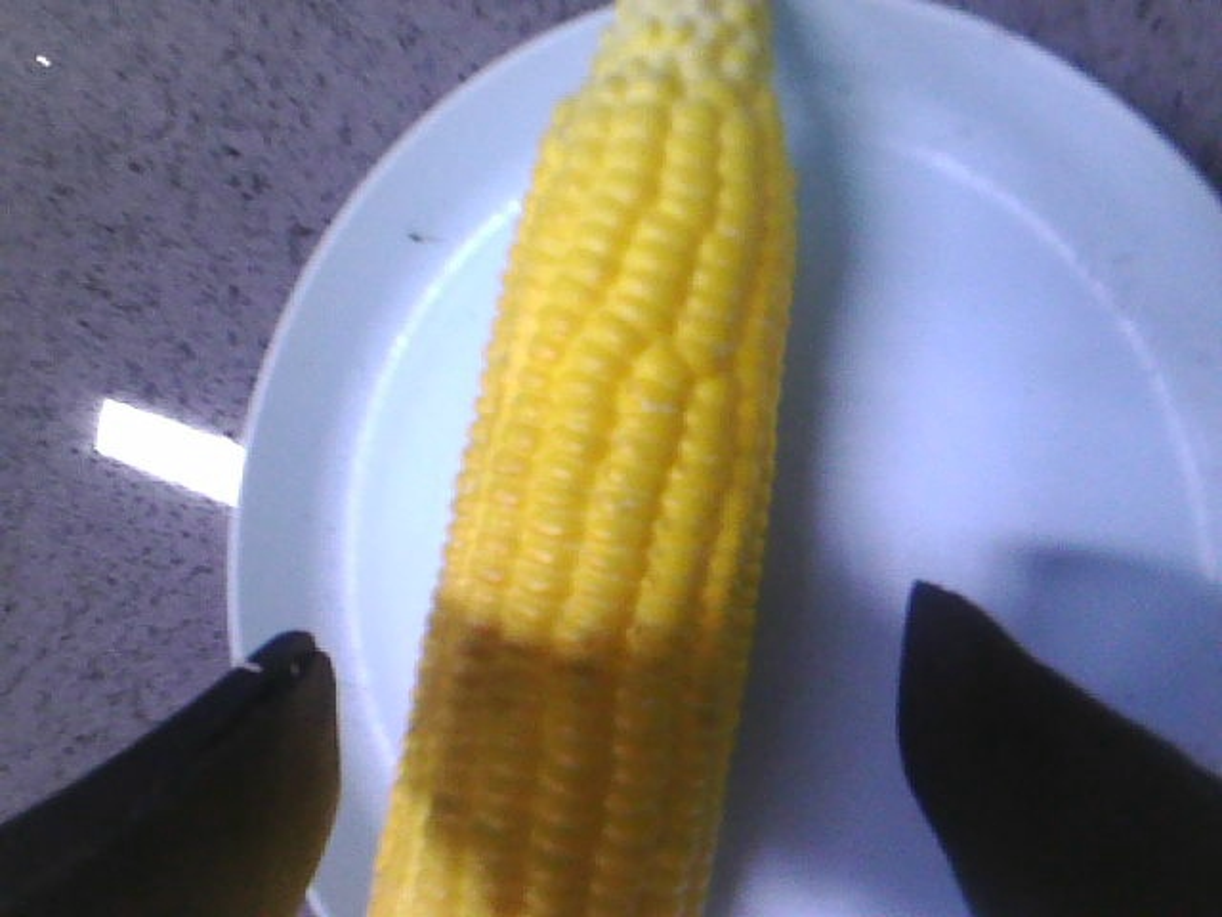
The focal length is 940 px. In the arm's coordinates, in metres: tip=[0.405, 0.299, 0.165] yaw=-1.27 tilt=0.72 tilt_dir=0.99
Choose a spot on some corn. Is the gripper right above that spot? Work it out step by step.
Corn: pixel (562, 784)
Going straight down, the gripper lands at: (659, 688)
Error right in the picture ≈ -0.012 m
Error up in the picture ≈ -0.012 m
Picture right, in the arm's axes = (cos(yaw), sin(yaw)) = (cos(-1.27), sin(-1.27)) = (0.296, -0.955)
Picture up, in the arm's axes = (-sin(yaw), cos(yaw)) = (0.955, 0.296)
Move = error right × picture right + error up × picture up = -0.012 × (0.296, -0.955) + (-0.012) × (0.955, 0.296) = (-0.015, 0.008) m
New position = tip + move = (0.405, 0.299) + (-0.015, 0.008) = (0.390, 0.307) m
Distance to move = √((-0.015)² + 0.008²) = 0.017 m
Lined up (within 0.02 m)? 0.017 < 0.02, so yes
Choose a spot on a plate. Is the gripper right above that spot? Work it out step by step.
Plate: pixel (1003, 402)
Going straight down, the gripper lands at: (659, 688)
Error right in the picture ≈ 0.041 m
Error up in the picture ≈ 0.039 m
Picture right, in the arm's axes = (cos(yaw), sin(yaw)) = (cos(-1.27), sin(-1.27)) = (0.296, -0.955)
Picture up, in the arm's axes = (-sin(yaw), cos(yaw)) = (0.955, 0.296)
Move = error right × picture right + error up × picture up = 0.041 × (0.296, -0.955) + 0.039 × (0.955, 0.296) = (0.049, -0.028) m
New position = tip + move = (0.405, 0.299) + (0.049, -0.028) = (0.454, 0.271) m
Distance to move = √(0.049² + (-0.028)²) = 0.056 m
Lined up (within 0.02 m)? 0.056 ≥ 0.02, so no
